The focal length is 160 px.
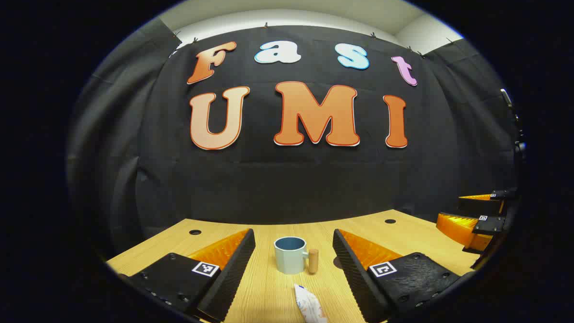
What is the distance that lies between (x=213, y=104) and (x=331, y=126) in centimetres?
56.7

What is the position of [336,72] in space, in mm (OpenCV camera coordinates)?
(253, -522, 643)

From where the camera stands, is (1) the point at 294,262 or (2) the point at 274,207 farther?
(2) the point at 274,207

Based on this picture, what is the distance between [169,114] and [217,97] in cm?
32.7

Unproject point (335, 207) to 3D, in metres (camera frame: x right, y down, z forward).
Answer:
(0.223, 0.238, 0.652)

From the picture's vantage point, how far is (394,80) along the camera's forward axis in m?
0.653

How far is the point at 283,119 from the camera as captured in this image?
636mm

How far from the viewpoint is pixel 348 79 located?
0.644 meters

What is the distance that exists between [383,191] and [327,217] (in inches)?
12.68

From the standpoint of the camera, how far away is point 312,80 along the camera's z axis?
63.9 centimetres

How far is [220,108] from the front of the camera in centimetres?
63.5

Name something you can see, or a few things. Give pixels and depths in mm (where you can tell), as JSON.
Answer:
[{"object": "pale blue cup", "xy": [290, 255], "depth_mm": 295}, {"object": "wooden desktop", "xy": [272, 295]}, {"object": "white toothpaste tube", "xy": [310, 308]}]

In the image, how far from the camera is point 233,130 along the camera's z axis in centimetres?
63.5

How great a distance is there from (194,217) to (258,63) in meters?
0.959

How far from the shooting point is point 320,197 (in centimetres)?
65.3

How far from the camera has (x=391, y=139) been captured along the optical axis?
25.66 inches

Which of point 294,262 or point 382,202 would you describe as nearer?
point 294,262
